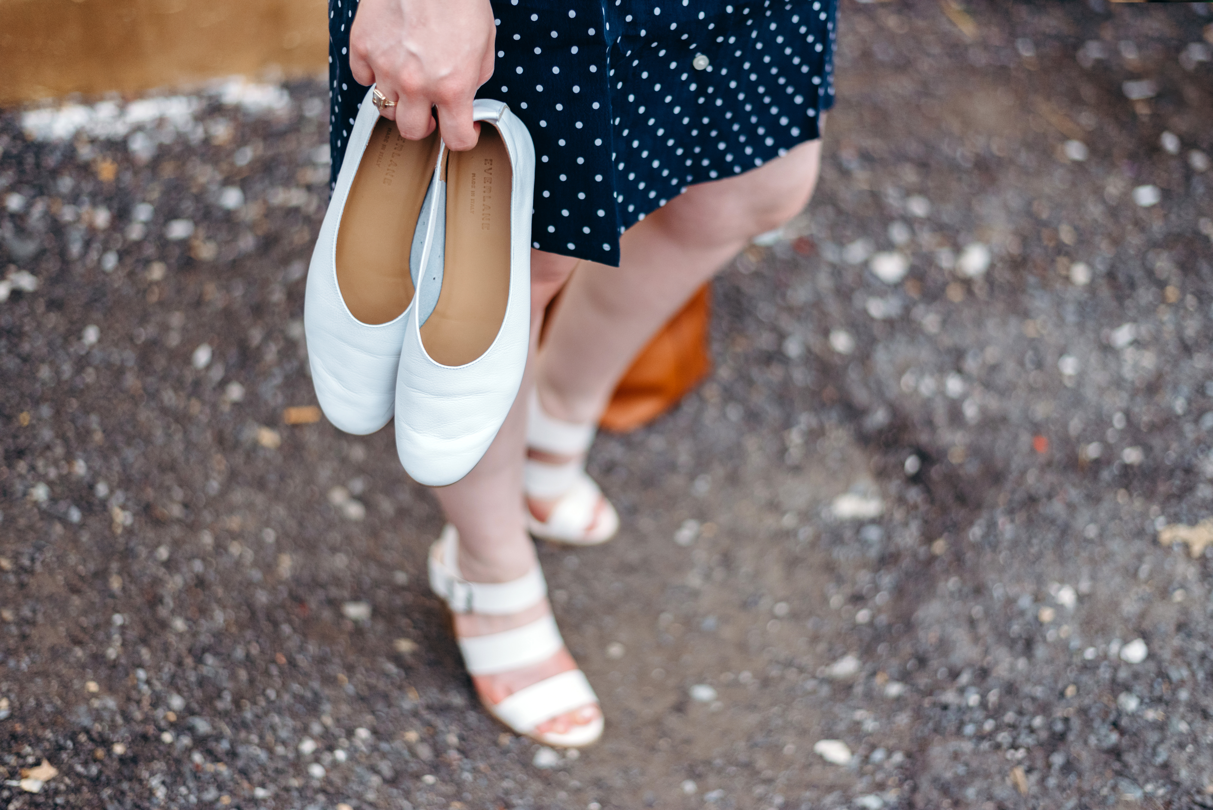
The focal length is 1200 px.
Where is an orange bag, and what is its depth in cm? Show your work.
Position in the image: (664, 367)
Edges: (616, 431), (711, 285)
Apparent span = sqrt((711 - 616)^2 + (431 - 285)^2) = 174 px
Physical span: about 17.6 cm
Depth = focal length * physical span / apparent span = 1200 * 17.6 / 174 = 121.4 cm
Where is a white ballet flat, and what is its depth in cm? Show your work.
Position in the image: (468, 302)
Edges: (436, 484), (501, 102)
Apparent span = sqrt((501 - 436)^2 + (484 - 102)^2) = 387 px
Physical span: about 23.2 cm
Depth = focal length * physical span / apparent span = 1200 * 23.2 / 387 = 71.9 cm
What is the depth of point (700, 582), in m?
1.13
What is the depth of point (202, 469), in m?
1.11
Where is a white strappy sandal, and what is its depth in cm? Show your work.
Position in the image: (514, 648)
Edges: (439, 539), (580, 745)
Apparent span = sqrt((580 - 439)^2 + (745 - 539)^2) = 250 px
Physical span: about 20.3 cm
Depth = focal length * physical span / apparent span = 1200 * 20.3 / 250 = 97.4 cm
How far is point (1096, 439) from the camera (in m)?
1.20
